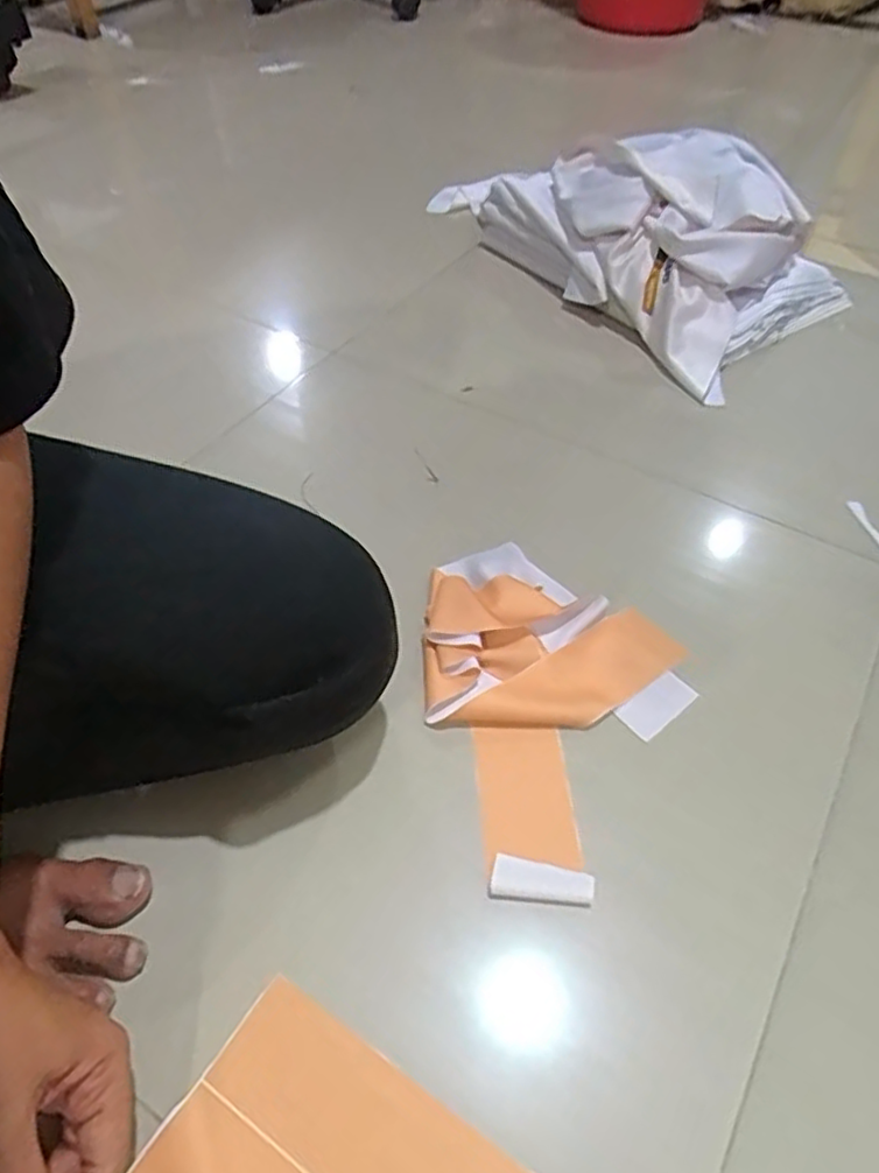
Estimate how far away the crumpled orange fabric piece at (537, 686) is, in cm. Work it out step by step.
Endpoints: (516, 545), (516, 902)
Physical span ≈ 25.8 cm
Apparent span = 902 - 545 = 357 px
Focal length ≈ 740 px
Distance from the camera = focal length * physical span / apparent span = 740 * 25.8 / 357 = 53.5 cm
